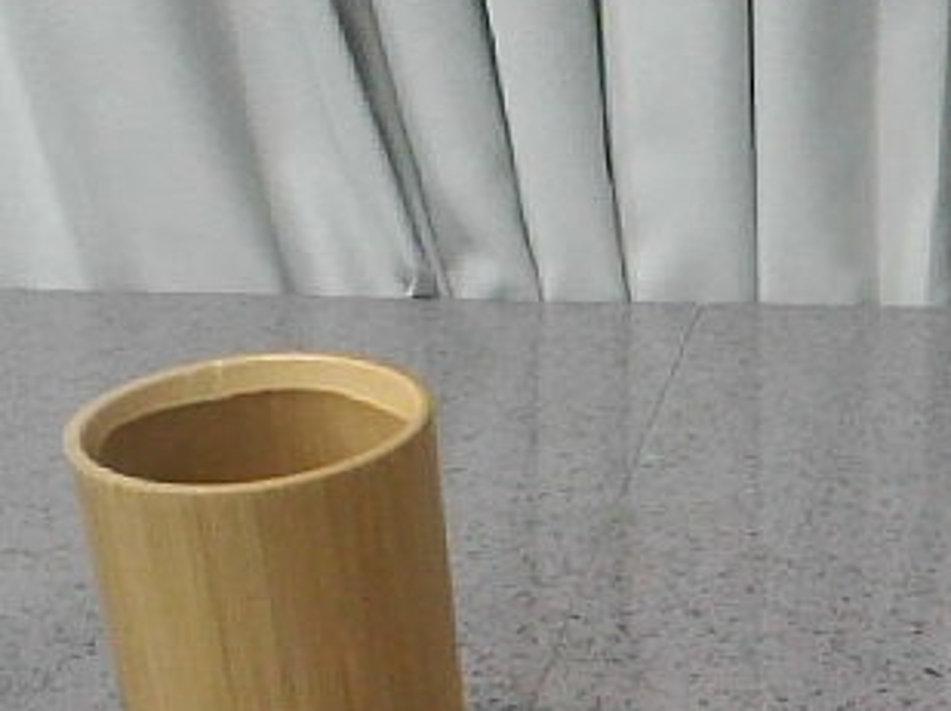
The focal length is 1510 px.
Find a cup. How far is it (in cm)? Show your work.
Pixel: (263, 494)
Edge pixels: (125, 693), (453, 621)
Span in pixels = sqrt((453 - 125)**2 + (693 - 621)**2) = 336 px
Real span ~ 7.5 cm
Distance from the camera = focal length * real span / span in pixels = 1510 * 7.5 / 336 = 33.7 cm
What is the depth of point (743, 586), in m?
0.54
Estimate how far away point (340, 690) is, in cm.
34.0
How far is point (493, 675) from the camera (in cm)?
48.8
